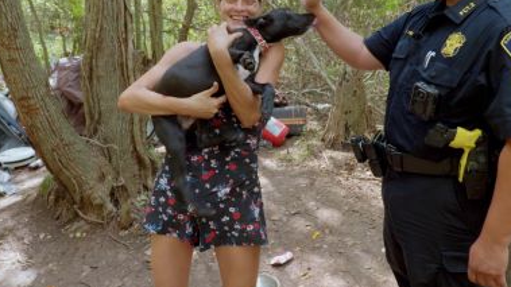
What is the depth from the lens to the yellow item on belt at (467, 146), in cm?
142.9
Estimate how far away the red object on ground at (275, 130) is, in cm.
343.6
